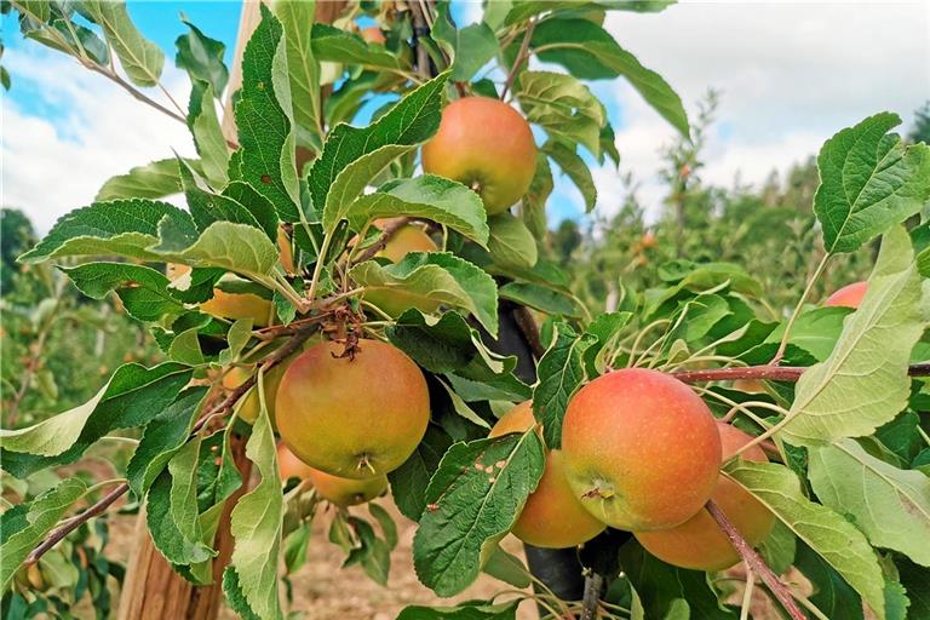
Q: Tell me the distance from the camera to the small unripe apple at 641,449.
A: 45.9cm
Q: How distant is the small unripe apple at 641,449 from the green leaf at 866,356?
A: 9.8cm
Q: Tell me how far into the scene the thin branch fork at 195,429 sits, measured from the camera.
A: 51.8cm
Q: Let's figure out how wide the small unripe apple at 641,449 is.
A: 6.7cm
